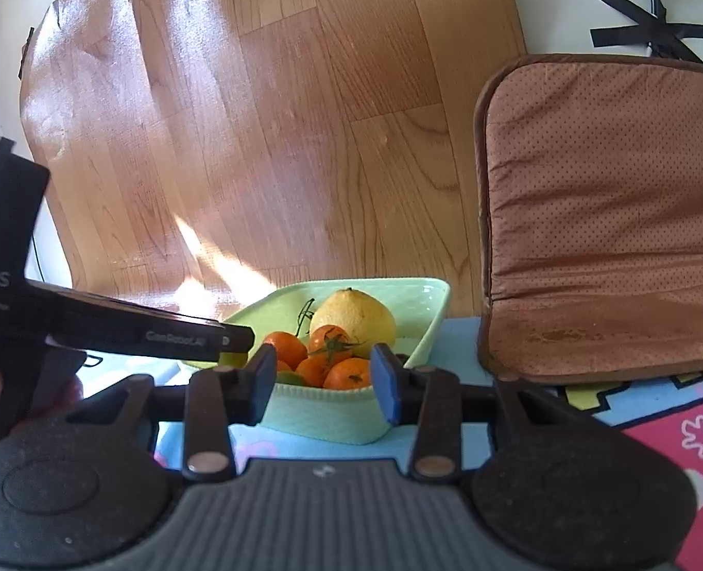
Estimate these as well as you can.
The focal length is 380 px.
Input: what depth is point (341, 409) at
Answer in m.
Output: 0.192
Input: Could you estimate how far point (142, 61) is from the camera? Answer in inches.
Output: 14.2
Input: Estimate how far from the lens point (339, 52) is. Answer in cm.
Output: 29.9
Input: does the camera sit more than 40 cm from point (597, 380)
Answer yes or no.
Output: No.
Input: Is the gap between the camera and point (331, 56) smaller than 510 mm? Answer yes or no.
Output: Yes.
